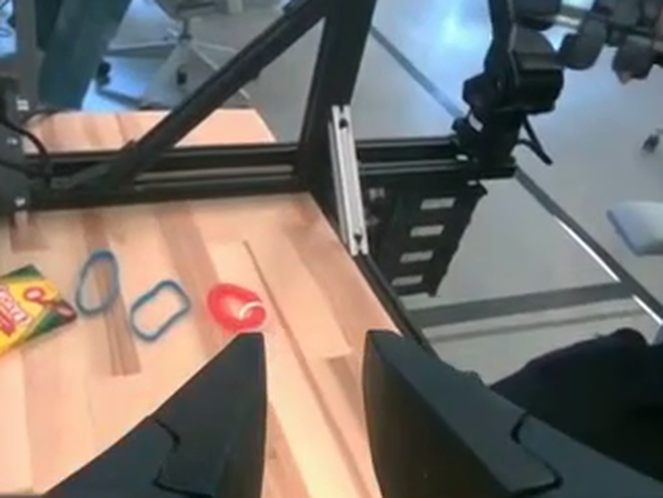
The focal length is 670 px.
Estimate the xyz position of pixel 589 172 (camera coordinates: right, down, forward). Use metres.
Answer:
(1.051, -0.315, 2.869)

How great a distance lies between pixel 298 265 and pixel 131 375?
0.681ft

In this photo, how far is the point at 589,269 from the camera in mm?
2303

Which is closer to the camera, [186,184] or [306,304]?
[306,304]

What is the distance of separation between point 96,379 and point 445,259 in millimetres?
534

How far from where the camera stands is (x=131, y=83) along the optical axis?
2.507 m

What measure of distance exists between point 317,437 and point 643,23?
44.1 cm

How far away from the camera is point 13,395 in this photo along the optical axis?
1.518 feet

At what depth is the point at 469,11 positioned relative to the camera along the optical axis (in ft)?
13.036

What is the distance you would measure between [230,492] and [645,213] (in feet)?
3.394

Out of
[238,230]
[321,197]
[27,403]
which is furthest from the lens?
[321,197]

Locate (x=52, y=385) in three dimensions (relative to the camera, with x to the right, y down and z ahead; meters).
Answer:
(-0.208, 0.102, 0.479)

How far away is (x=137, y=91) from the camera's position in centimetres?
247.1

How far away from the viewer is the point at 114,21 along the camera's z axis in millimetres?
2135

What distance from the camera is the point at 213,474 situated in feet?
0.199

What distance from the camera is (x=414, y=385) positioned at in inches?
3.35

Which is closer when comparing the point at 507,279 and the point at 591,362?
the point at 591,362

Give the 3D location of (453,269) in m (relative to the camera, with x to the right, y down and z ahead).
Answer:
(0.371, 0.064, 2.137)

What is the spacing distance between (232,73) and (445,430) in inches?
23.46

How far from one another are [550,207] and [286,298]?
211.5cm

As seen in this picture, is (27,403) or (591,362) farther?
(591,362)

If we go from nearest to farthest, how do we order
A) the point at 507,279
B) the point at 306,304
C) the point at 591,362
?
1. the point at 306,304
2. the point at 591,362
3. the point at 507,279

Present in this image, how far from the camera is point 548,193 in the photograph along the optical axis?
2653 millimetres
